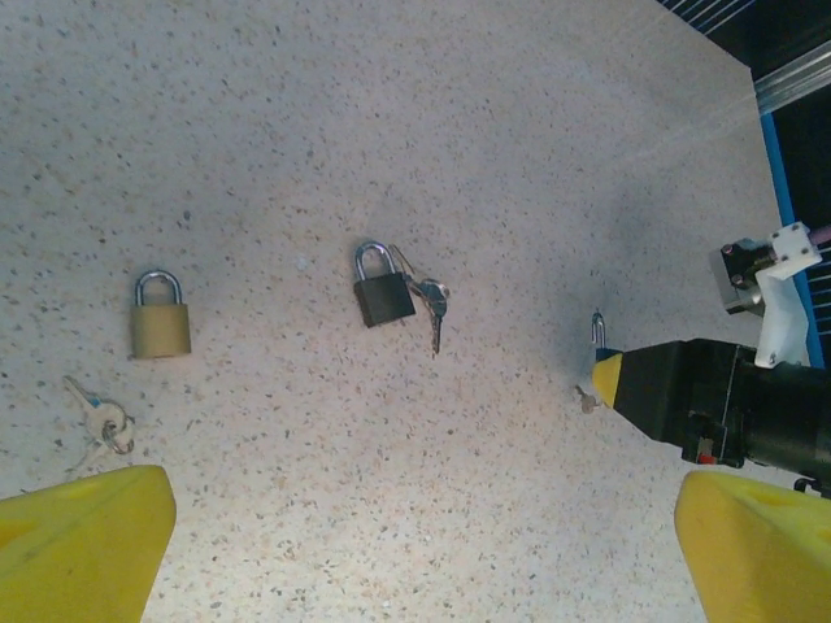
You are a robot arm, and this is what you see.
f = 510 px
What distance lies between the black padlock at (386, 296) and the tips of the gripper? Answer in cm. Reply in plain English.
The black padlock at (386, 296) lies roughly 21cm from the fingertips.
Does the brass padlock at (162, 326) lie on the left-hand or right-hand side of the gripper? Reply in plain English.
To reach the brass padlock at (162, 326), the hand has to go left.
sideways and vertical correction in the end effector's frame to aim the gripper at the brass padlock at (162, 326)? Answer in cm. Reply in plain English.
To center the brass padlock at (162, 326) on the tool axis, the gripper moves 12cm to the left and 4cm down.
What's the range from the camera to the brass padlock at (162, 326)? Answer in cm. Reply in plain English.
The depth of the brass padlock at (162, 326) is 23cm.
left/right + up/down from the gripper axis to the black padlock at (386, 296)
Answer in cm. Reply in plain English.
In the gripper's frame, pointing the fingers straight at the black padlock at (386, 296) calls for a shift of 2cm to the left and 6cm down.
